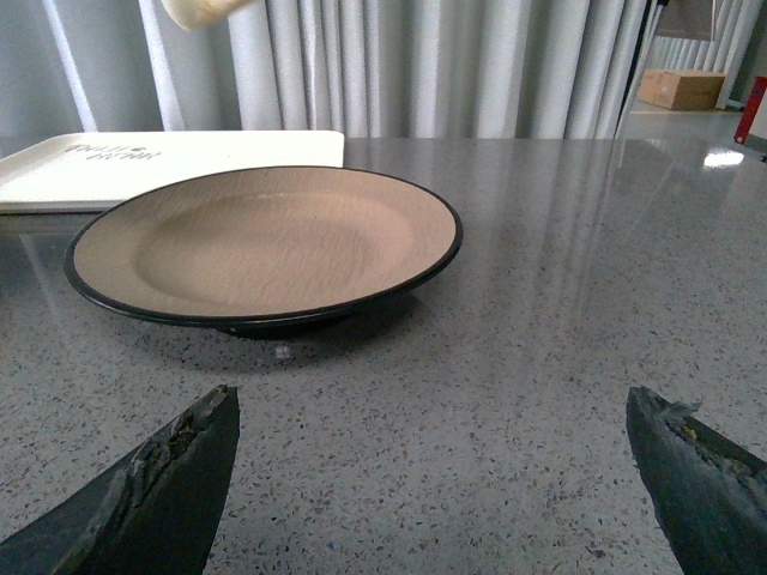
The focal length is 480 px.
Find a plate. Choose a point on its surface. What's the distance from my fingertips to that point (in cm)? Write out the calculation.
Where the fingertips would meet: pixel (421, 400), depth ≈ 10.0 cm
Plate: pixel (257, 248), depth ≈ 32.2 cm
Ahead = object depth − fingertip depth = 32.2 − 10.0 = 22.2 cm
Right of the fingertips ≈ -9.3 cm
Down from the fingertips ≈ -5.3 cm
Straight-line distance = √(ahead² + right² + down²) = √(22.2² + (-9.3)² + (-5.3)²) = 24.6 cm
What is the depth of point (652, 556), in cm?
16.2
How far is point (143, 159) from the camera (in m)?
0.564
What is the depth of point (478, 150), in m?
0.643
